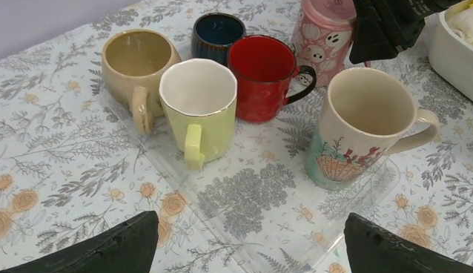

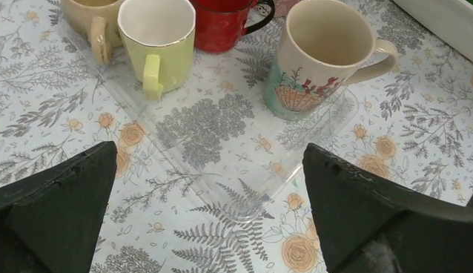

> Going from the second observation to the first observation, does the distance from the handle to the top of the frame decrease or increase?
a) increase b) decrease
a
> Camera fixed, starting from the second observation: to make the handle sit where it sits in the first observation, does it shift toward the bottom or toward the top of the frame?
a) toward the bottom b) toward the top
a
